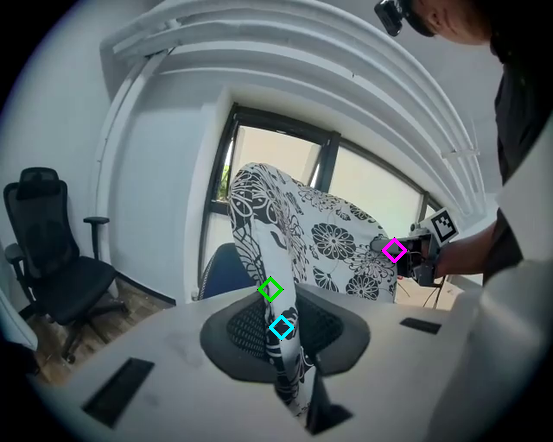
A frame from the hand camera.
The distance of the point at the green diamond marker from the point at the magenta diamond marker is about 28 centimeters.
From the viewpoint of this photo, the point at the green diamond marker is 7 centimeters away.
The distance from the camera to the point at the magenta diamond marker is 21 centimeters.
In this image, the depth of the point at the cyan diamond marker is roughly 7 centimeters.
